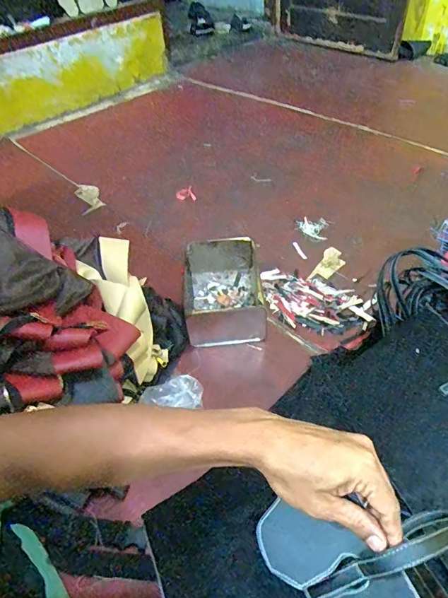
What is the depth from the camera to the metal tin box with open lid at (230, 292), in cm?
92.0
